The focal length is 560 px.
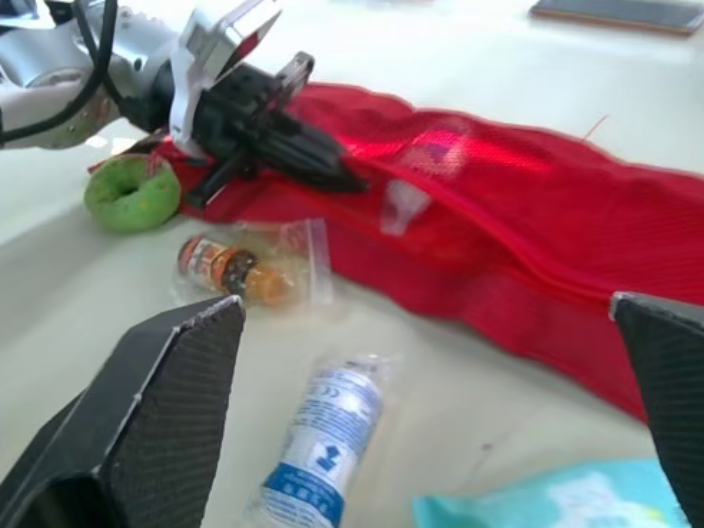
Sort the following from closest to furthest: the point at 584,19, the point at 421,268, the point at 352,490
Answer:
the point at 352,490
the point at 421,268
the point at 584,19

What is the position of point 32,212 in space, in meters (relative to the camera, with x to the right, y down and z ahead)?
(-0.232, -0.037, 0.411)

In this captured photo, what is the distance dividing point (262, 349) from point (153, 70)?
0.618 feet

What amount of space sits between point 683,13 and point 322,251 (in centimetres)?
46.9

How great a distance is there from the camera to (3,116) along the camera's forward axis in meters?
0.33

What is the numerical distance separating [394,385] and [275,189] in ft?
0.54

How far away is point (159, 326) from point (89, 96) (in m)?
0.33

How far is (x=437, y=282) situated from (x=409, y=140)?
0.424ft

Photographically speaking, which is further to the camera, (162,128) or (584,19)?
(584,19)

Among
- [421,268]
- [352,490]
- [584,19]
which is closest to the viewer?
[352,490]

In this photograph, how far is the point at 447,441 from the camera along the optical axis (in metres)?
0.23

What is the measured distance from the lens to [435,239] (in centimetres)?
31.3

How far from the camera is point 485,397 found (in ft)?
0.80

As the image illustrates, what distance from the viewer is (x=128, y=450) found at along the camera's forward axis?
0.06 m

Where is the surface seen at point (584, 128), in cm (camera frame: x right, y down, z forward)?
(16.9, -9.8, 40.2)

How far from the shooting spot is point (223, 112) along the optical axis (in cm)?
33.7

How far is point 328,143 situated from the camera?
35.2 cm

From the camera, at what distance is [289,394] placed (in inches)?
10.27

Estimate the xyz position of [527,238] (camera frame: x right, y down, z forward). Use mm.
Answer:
(96, -14, 302)

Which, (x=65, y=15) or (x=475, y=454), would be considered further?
(x=65, y=15)

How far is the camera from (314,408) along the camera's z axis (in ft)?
0.78

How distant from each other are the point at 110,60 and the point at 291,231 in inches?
5.96

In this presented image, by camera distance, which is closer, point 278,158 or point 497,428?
point 497,428
